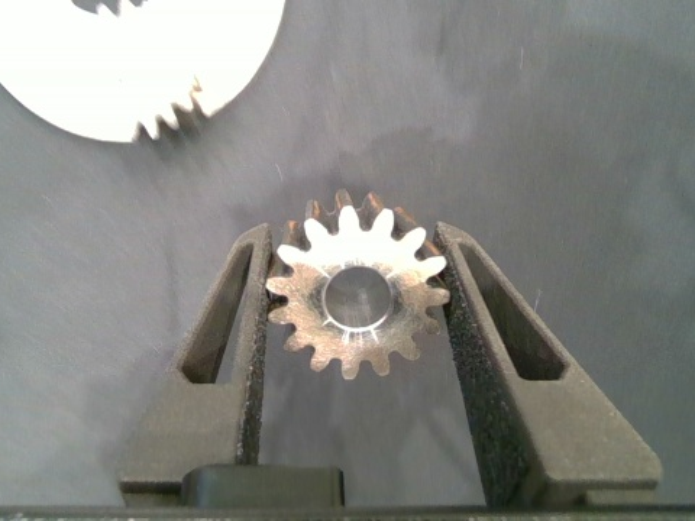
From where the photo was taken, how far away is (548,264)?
0.209 meters

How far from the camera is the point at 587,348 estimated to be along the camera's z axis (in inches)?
8.44

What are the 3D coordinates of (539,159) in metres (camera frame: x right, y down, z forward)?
(0.080, -0.042, 0.204)

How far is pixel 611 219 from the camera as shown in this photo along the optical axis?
0.209m

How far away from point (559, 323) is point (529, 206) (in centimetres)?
5.3

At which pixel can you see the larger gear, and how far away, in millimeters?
(113, 73), 184 millimeters

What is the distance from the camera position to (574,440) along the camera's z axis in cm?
6.9

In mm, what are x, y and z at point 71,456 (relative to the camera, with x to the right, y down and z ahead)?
(-130, 93, 210)

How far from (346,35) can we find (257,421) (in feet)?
0.552

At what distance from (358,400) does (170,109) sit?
148 millimetres

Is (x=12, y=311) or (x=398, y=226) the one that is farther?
(x=12, y=311)

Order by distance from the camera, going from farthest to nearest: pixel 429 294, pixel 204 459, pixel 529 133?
pixel 529 133
pixel 429 294
pixel 204 459

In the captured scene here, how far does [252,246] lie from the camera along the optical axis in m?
0.106

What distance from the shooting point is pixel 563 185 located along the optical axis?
8.11 inches

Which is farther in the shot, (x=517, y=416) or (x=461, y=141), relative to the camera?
(x=461, y=141)

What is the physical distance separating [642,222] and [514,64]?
86 mm

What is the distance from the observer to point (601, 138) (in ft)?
0.671

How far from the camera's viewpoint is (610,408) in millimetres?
73
